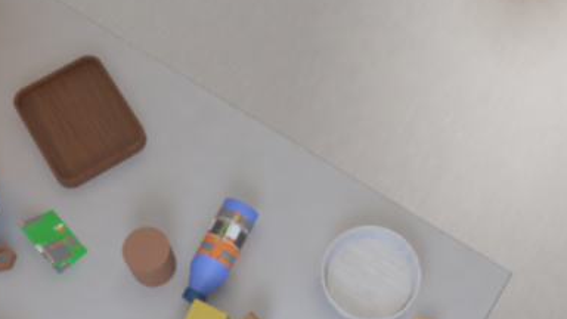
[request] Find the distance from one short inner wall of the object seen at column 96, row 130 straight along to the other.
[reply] 15.5 cm.
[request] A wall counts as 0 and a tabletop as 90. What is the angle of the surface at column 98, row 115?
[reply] 90°.
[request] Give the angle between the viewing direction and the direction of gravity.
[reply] 23°.
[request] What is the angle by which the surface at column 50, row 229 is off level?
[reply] 33°.
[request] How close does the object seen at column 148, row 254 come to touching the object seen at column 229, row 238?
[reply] 2.1 cm.
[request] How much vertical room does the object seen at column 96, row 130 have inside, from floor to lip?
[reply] 1.4 cm.
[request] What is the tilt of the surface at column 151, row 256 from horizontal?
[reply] 0°.
